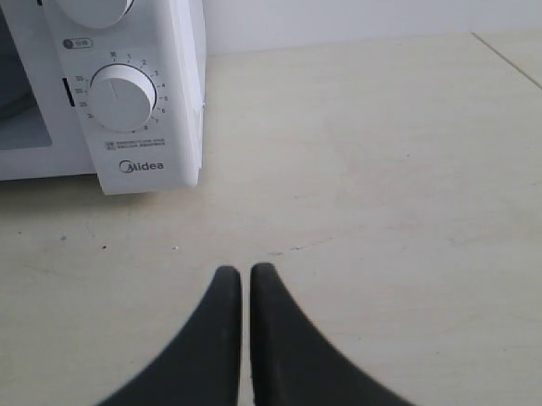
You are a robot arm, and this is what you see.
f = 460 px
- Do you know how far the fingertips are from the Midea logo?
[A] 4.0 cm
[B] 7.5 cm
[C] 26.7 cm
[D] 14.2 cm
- [C] 26.7 cm
